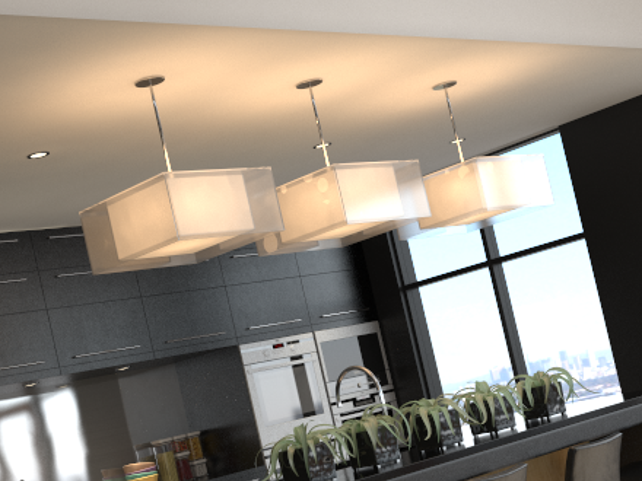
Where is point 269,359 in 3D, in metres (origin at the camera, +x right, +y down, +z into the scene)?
(-0.35, 0.80, 8.64)

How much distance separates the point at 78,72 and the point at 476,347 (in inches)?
195

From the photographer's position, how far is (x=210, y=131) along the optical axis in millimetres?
6206

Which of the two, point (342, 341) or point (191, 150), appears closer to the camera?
point (191, 150)

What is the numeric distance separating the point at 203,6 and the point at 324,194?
1074 millimetres

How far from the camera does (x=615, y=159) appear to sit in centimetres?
815

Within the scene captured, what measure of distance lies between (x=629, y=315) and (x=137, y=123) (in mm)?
3779

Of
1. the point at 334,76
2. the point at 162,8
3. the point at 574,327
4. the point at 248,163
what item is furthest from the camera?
the point at 574,327

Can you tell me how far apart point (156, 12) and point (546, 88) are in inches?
127

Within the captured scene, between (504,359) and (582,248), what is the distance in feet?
3.23

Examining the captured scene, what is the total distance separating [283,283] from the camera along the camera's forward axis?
892 centimetres

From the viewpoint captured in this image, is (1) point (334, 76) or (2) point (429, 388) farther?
(2) point (429, 388)

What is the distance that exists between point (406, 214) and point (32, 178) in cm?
192

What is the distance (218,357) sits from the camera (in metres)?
8.63

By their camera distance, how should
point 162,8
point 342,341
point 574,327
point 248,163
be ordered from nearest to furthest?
1. point 162,8
2. point 248,163
3. point 574,327
4. point 342,341

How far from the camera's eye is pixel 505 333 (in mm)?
8828

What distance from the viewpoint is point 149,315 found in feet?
26.3

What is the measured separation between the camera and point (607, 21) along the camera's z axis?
21.4ft

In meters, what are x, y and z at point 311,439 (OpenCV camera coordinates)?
(-0.03, 0.73, 4.71)

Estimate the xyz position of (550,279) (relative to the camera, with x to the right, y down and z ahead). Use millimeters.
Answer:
(1506, 263, 8624)

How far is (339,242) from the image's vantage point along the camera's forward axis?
6.02 metres

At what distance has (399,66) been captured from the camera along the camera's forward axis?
19.2 feet

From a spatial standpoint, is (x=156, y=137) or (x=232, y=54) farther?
(x=156, y=137)
